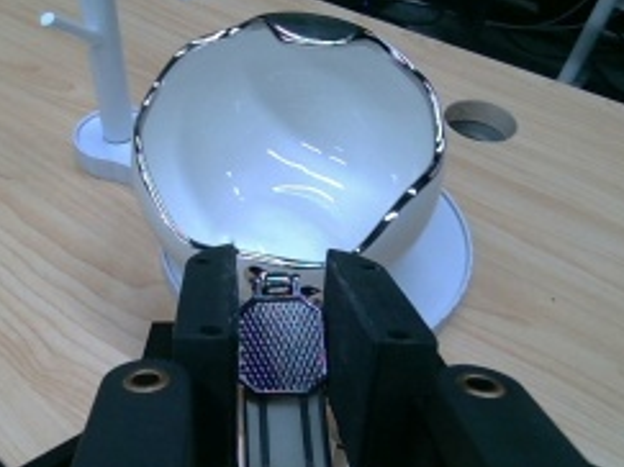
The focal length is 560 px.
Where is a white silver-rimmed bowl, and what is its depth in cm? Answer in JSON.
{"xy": [291, 124], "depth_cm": 29.5}
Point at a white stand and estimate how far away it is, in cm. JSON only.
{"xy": [106, 129], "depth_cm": 34.8}
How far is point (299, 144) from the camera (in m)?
0.296
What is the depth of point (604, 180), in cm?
35.2
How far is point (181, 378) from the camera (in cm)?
7.2
